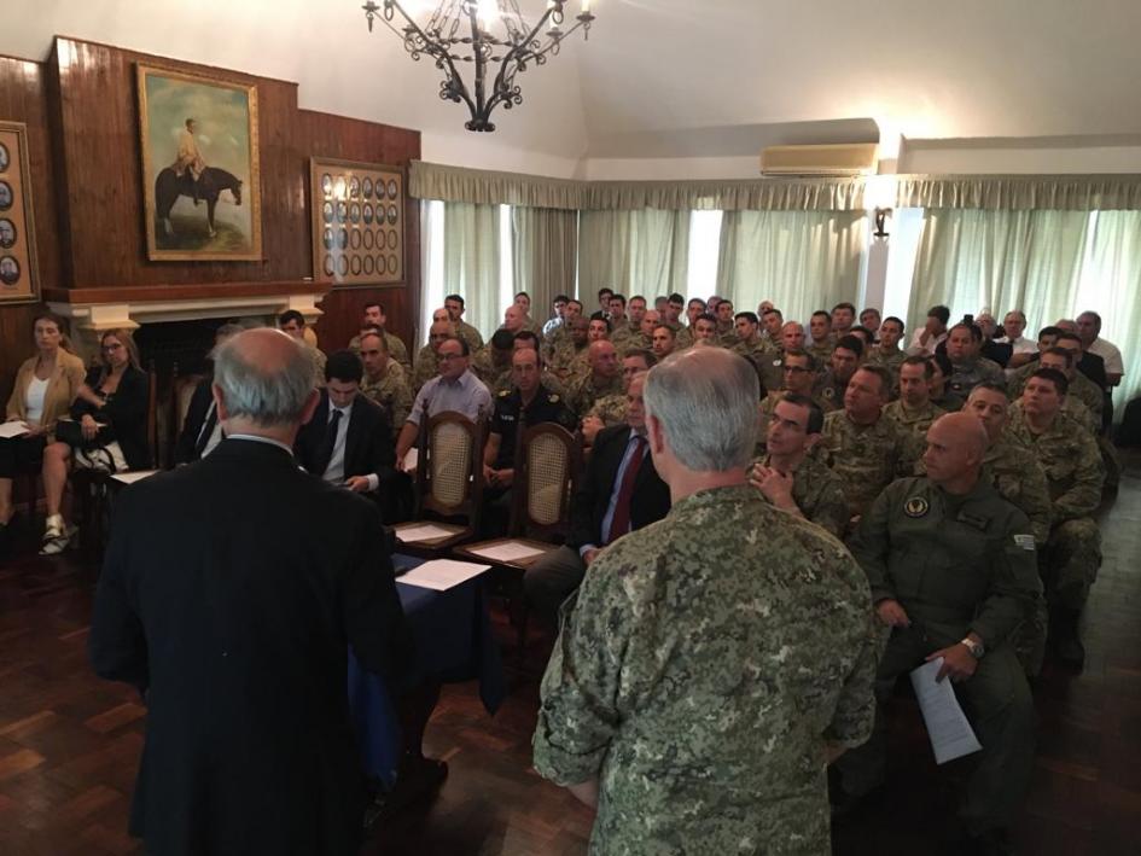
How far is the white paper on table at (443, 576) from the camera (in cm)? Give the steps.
Endpoints: (395, 580), (491, 566)
True size ≈ 29.2 cm
Apparent size = √((491 - 395)² + (580 - 566)²) = 97 px
Focal length ≈ 840 px
Distance from the camera = focal length · true size / apparent size = 840 · 29.2 / 97 = 252.9 cm
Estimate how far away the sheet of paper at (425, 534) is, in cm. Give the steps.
Endpoints: (395, 535), (455, 532)
True size ≈ 27.0 cm
Apparent size = √((455 - 395)² + (535 - 532)²) = 60 px
Distance from the camera = focal length · true size / apparent size = 840 · 27.0 / 60 = 378.0 cm
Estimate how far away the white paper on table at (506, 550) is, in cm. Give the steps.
Endpoints: (475, 555), (541, 547)
True size ≈ 28.7 cm
Apparent size = √((541 - 475)² + (555 - 547)²) = 66 px
Distance from the camera = focal length · true size / apparent size = 840 · 28.7 / 66 = 365.3 cm
